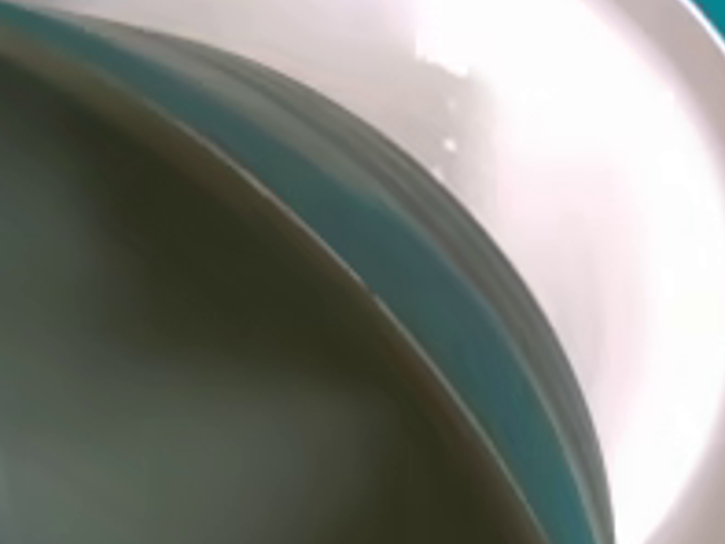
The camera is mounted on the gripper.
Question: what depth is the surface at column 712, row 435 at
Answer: About 24.1 centimetres.

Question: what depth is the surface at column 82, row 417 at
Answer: About 13.7 centimetres.

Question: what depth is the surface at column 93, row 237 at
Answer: About 12.9 centimetres.

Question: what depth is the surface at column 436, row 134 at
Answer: About 23.4 centimetres.

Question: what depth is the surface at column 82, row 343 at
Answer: About 13.4 centimetres.

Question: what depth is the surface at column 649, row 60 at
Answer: About 22.1 centimetres.

